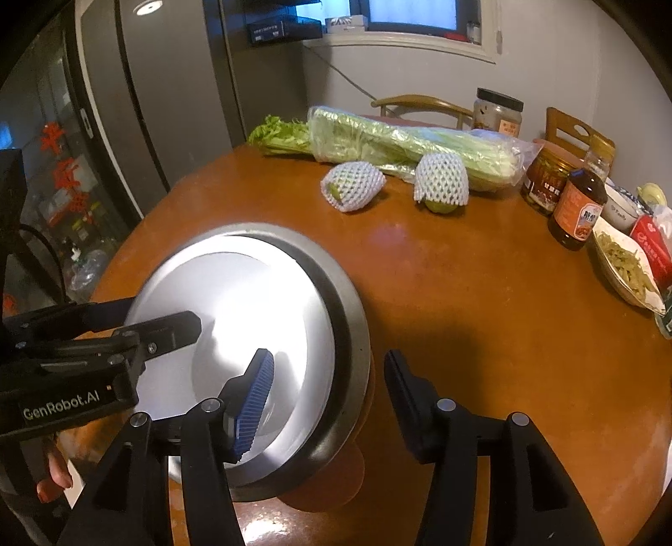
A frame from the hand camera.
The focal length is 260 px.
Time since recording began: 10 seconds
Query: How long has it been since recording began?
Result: It has been 10 seconds since recording began.
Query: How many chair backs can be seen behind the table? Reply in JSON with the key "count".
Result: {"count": 2}
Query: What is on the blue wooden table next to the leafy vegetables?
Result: The table is actually orange-brown, and two round items in white foam netting are next to the leafy vegetables.
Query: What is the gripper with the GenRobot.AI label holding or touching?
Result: Possibly the round metal dishes
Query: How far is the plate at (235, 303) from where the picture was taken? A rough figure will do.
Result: 13 centimetres.
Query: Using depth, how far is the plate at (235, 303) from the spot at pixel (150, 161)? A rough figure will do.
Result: 122 centimetres.
